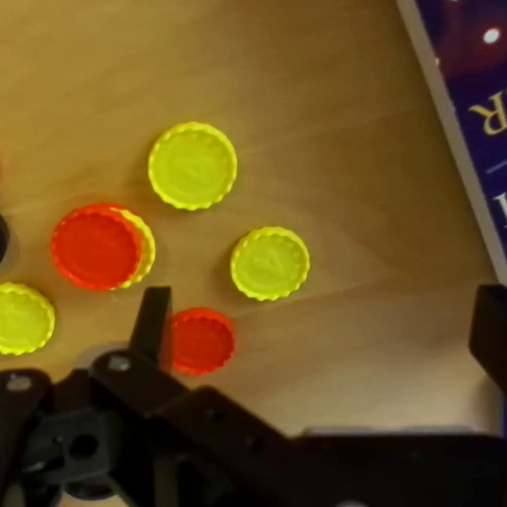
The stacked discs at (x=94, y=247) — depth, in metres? 0.201 m, roughly.
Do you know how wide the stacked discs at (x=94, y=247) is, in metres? Close to 0.037 m.
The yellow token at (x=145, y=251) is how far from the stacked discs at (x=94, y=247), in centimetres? Straight line: 1.9 cm.
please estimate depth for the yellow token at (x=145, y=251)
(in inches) Its depth is about 8.2 in.
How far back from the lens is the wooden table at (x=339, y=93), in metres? That's 0.197 m.
